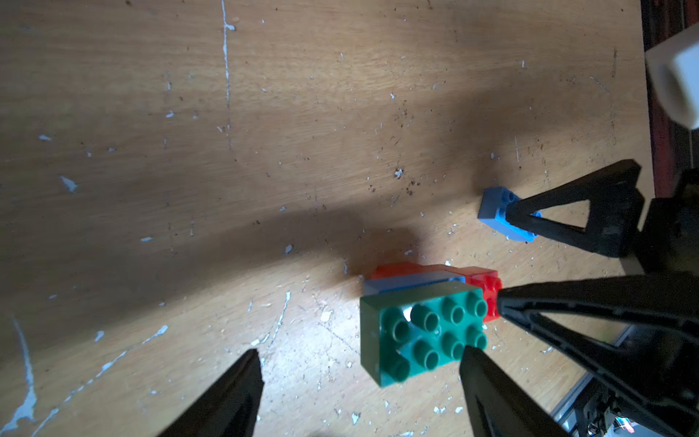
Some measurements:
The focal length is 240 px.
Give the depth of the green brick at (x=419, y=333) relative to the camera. Around 12.1 centimeters.
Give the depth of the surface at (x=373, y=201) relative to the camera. Around 19.2 centimeters.
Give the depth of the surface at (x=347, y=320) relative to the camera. Around 18.3 centimeters.
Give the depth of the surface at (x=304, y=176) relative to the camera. Around 16.7 centimeters.
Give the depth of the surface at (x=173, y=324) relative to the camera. Around 13.6 centimeters.
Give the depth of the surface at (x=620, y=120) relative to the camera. Around 39.3 centimeters.
